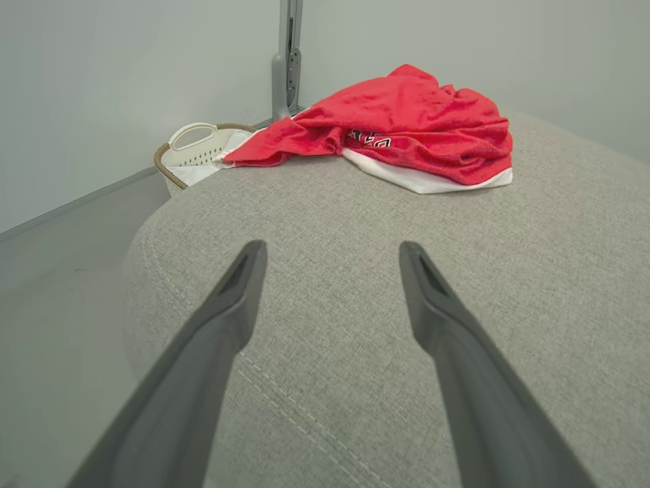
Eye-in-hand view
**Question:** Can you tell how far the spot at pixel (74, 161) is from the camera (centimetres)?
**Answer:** Approx. 56.1 centimetres

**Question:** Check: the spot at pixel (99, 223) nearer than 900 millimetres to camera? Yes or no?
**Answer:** Yes

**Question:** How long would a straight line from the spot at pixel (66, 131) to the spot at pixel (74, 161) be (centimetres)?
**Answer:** Approx. 5.5 centimetres

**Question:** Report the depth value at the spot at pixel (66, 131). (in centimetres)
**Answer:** Approx. 52.8 centimetres

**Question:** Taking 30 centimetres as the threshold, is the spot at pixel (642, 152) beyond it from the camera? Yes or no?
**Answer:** Yes

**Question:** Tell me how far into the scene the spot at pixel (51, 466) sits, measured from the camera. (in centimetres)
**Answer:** Approx. 38.4 centimetres

